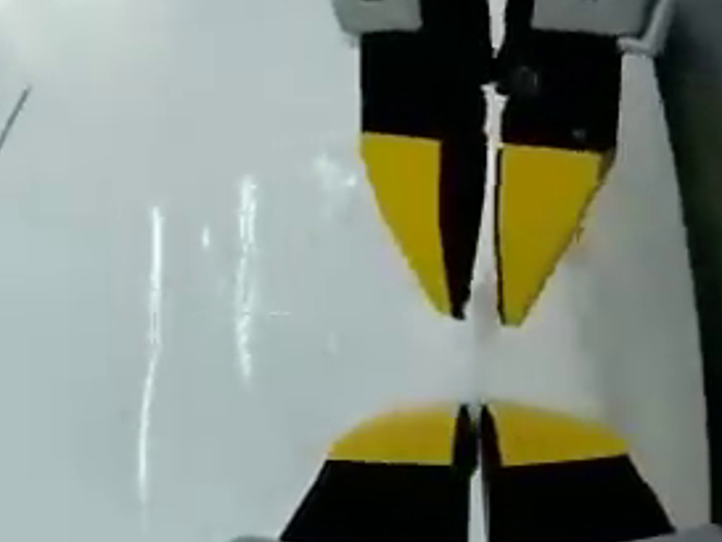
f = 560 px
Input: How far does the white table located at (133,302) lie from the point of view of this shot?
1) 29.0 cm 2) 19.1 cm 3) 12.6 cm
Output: 1
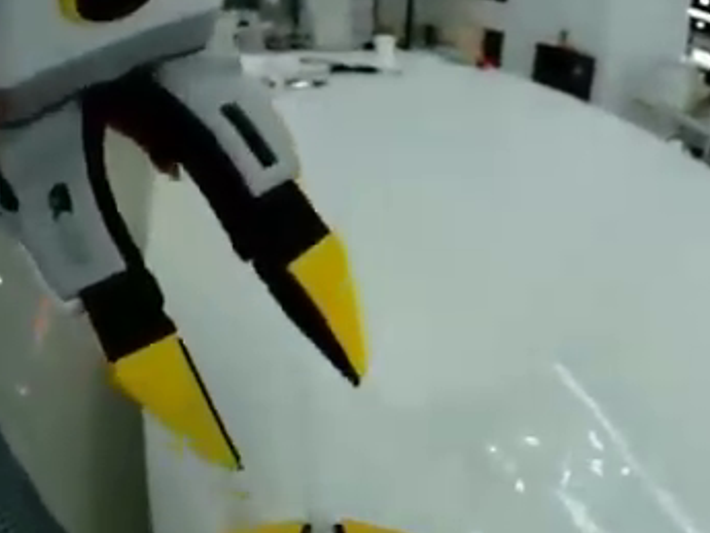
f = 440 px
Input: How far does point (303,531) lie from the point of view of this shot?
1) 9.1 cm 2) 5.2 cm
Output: 1
